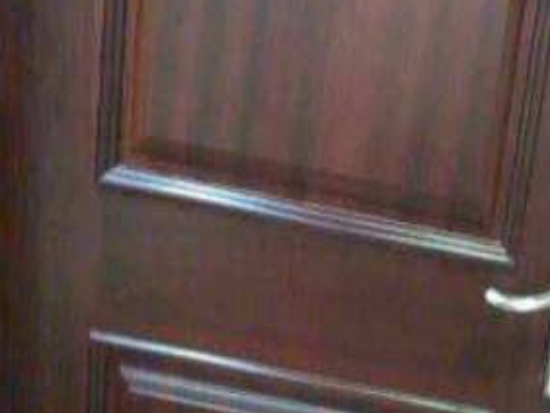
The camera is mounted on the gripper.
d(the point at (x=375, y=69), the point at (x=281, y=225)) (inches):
6
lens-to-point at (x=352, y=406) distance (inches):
26
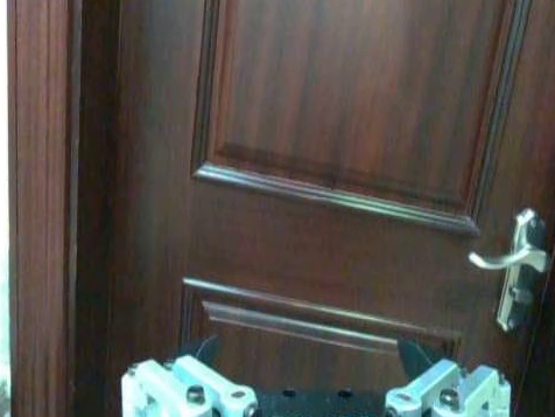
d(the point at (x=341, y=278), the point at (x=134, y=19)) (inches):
16
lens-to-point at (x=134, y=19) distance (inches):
21
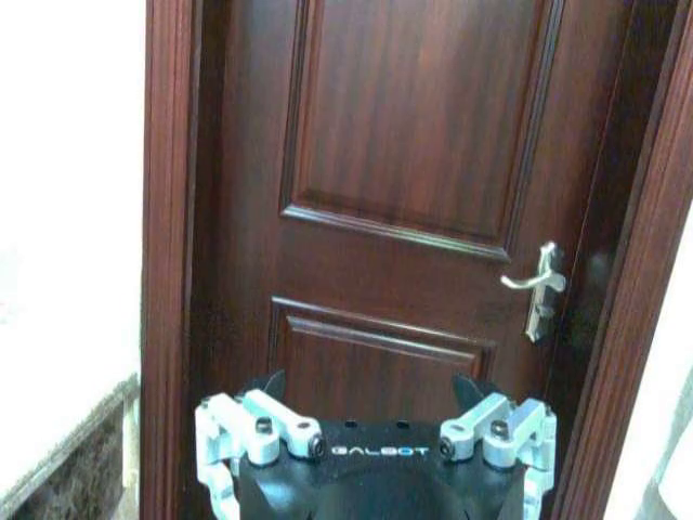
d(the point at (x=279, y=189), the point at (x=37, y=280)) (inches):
15
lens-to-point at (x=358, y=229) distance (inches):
25
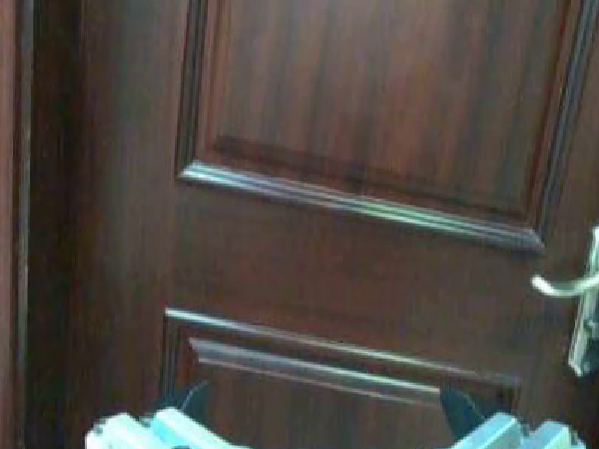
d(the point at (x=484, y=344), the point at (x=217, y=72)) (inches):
15
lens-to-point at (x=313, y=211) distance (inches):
22
